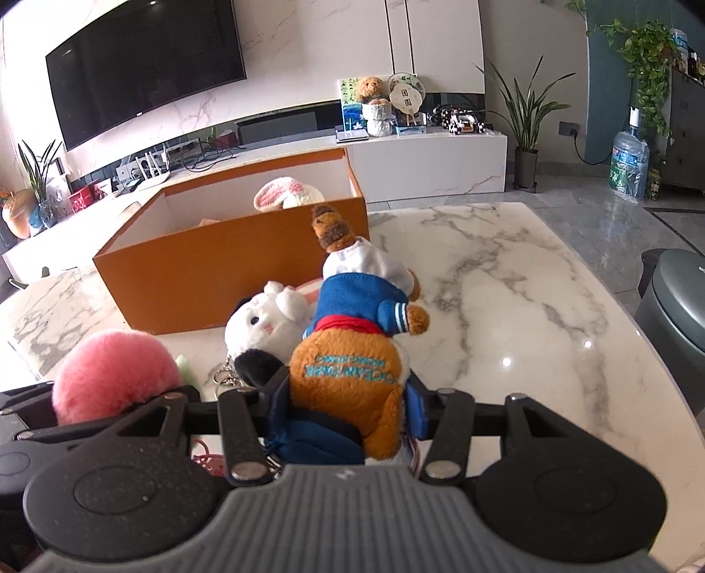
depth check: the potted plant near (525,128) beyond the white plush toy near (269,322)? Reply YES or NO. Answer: YES.
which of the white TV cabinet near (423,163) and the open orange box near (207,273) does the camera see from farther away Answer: The white TV cabinet.
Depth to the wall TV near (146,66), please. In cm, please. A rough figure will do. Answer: 110 cm.
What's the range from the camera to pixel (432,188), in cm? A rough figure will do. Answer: 151 cm.
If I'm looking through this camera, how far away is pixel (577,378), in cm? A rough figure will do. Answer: 23 cm.
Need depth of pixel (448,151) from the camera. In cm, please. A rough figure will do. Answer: 139 cm.
